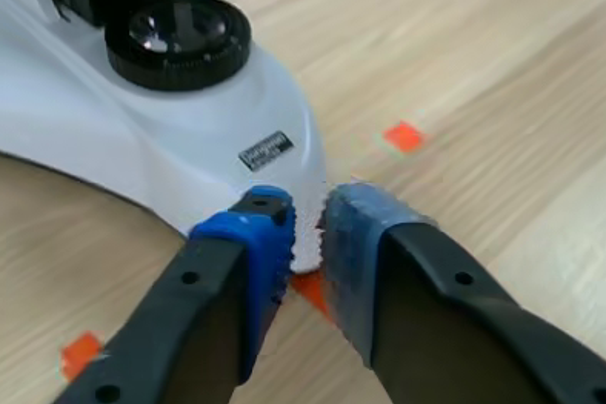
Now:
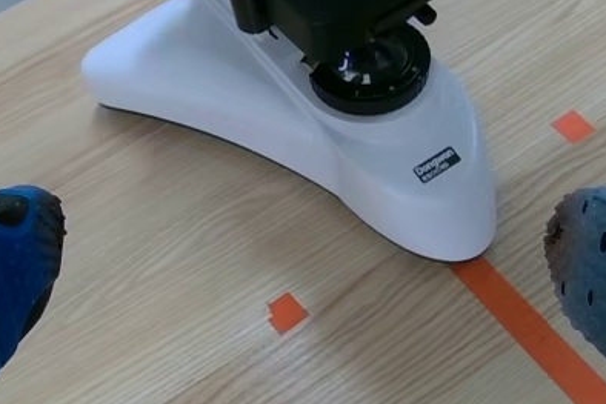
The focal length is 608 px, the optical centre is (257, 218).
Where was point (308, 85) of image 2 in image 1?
[106, 64]
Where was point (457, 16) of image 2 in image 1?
[276, 39]
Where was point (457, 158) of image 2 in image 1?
[289, 144]
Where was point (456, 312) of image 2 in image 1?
[303, 336]
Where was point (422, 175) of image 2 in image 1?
[249, 162]
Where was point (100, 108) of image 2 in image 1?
out of view
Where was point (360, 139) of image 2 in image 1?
[172, 121]
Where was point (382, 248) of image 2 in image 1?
hidden
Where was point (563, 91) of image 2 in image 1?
[390, 105]
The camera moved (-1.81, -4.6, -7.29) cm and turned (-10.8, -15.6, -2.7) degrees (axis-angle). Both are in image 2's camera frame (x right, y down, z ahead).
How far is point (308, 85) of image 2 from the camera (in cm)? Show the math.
In image 1: (106, 64)
Lens distortion: small
Without the rotation = (106, 64) rotated by (10.8, 15.6, 2.7) degrees = (281, -63)
Shift in y = -63 − 85 = -148 px
Pixels from centre = -63 − 218 = -281 px
Depth = (focal length × move down − pixels from centre × move ahead) ÷ shift = (608 × (-4.6) − (-281) × (-7.29)) ÷ (-148) = (-2796.8 − 2048.49) ÷ (-148) = -4845.29 ÷ (-148) = 32.7 cm
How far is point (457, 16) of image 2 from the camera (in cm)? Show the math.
In image 1: (276, 39)
Lens distortion: small
Without the rotation = (276, 39) rotated by (10.8, 15.6, 2.7) degrees = (469, -103)
Shift in y = -103 − 16 = -119 px
Pixels from centre = -103 − 218 = -321 px
Depth = (focal length × move down − pixels from centre × move ahead) ÷ shift = (608 × (-4.6) − (-321) × (-7.29)) ÷ (-119) = (-2796.8 − 2340.09) ÷ (-119) = -5136.89 ÷ (-119) = 43.2 cm
